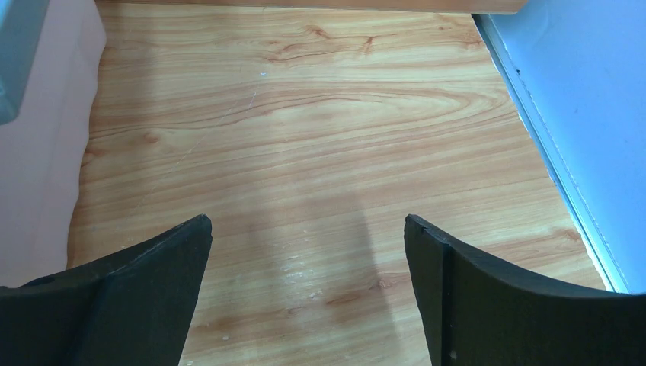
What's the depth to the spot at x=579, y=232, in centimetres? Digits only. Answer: 22
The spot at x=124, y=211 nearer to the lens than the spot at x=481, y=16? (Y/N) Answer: Y
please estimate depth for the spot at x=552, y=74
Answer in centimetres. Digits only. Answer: 29
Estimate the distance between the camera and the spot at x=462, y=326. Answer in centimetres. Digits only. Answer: 9
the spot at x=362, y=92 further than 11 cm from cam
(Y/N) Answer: Y
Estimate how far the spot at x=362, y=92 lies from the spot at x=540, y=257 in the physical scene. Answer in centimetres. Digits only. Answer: 16
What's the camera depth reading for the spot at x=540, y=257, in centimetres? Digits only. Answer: 21
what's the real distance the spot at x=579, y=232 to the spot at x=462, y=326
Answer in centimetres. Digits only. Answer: 19
